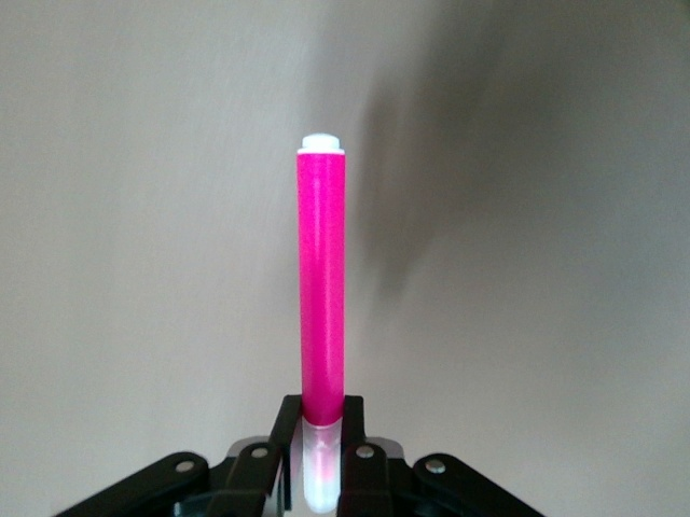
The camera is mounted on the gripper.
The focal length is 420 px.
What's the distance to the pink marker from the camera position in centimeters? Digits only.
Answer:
11.8
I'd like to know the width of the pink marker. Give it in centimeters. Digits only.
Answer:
1.4
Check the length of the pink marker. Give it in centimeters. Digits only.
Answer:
9.7
